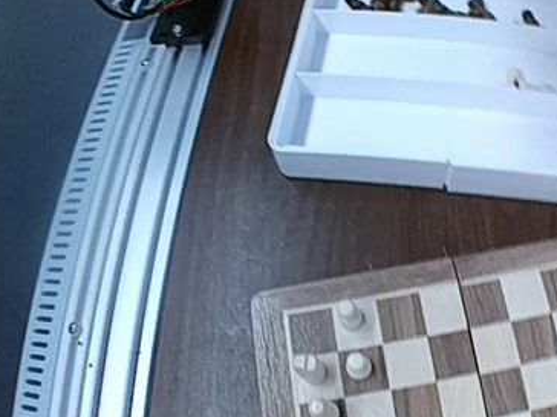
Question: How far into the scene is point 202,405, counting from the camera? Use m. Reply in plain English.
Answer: Along the camera's viewing axis, point 202,405 is 0.354 metres out.

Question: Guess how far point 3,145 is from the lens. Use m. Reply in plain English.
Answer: Point 3,145 lies at roughly 0.515 metres from the camera.

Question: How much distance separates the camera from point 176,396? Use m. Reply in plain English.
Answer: Seen from the camera, point 176,396 lies at a depth of 0.360 metres.

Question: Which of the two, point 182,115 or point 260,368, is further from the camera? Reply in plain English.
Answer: Between point 182,115 and point 260,368, the one lying at greater depth is point 182,115.

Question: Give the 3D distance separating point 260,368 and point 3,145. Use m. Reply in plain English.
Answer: The distance separating point 260,368 and point 3,145 is roughly 0.384 metres.

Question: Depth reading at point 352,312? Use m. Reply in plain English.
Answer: The distance from the camera to point 352,312 is 0.327 metres.

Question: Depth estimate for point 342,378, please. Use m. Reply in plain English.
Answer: The camera sees point 342,378 at a depth of 0.319 metres.

